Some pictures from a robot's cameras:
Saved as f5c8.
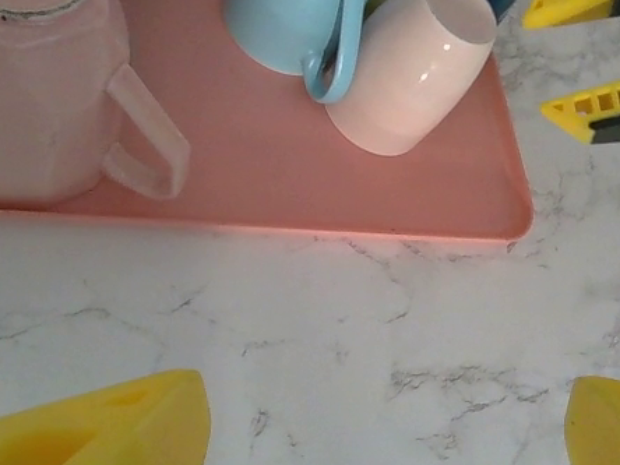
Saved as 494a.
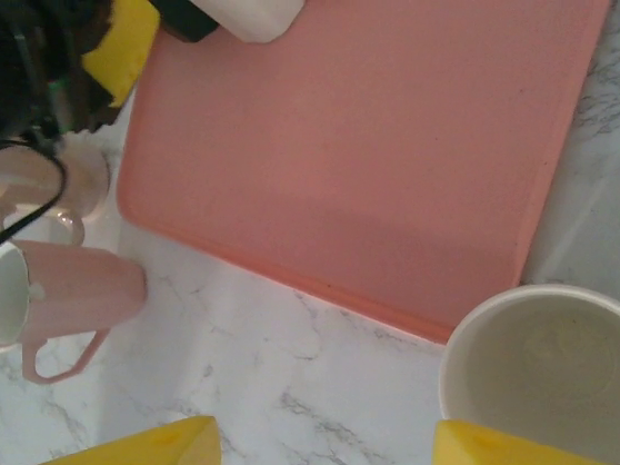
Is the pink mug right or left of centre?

left

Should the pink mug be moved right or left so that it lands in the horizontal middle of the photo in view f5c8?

left

